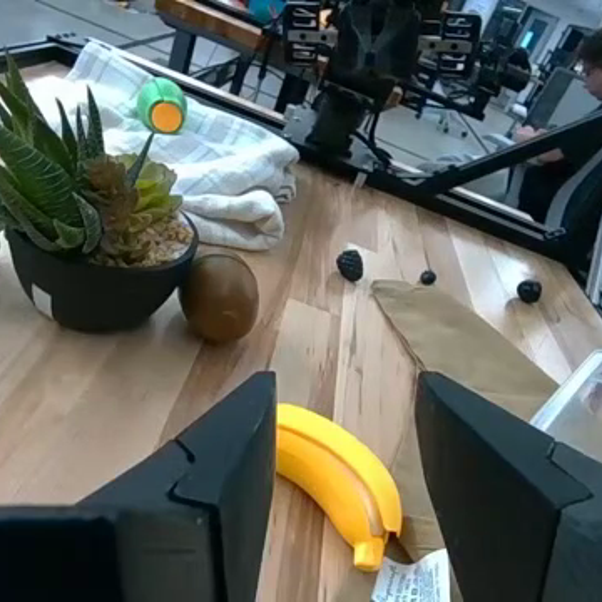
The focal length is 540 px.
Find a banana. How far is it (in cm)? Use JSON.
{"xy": [341, 477], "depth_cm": 25.2}
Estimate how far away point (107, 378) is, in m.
0.28
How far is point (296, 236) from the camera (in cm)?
51.2
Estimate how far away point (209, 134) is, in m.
0.56
